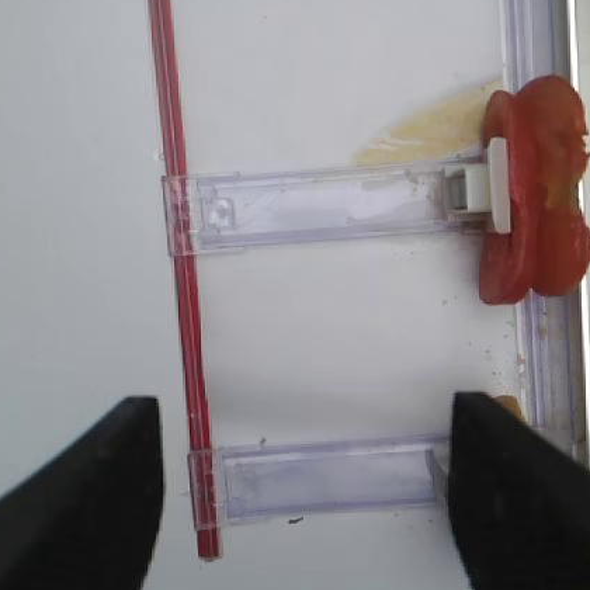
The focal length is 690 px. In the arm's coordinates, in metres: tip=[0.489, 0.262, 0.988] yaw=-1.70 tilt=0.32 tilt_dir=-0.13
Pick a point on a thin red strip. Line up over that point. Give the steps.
Thin red strip: at (186, 285)
Spot straight below the gripper: (300, 316)
Gap right in the picture ~ -0.056 m
Gap up in the picture ~ 0.015 m
Picture right, in the arm's axes = (cos(yaw), sin(yaw)) = (cos(-1.70), sin(-1.70)) = (-0.129, -0.992)
Picture up, in the arm's axes = (-sin(yaw), cos(yaw)) = (0.992, -0.129)
Move = gap right * picture right + gap up * picture up = -0.056 * (-0.129, -0.992) + 0.015 * (0.992, -0.129) = (0.022, 0.054) m
Goal = tip + move = (0.489, 0.262) + (0.022, 0.054) = (0.511, 0.316) m
Length of the move = sqrt(0.022**2 + 0.054**2) = 0.058 m
Lined up already (within 0.02 m)? 0.058 >= 0.02, so no
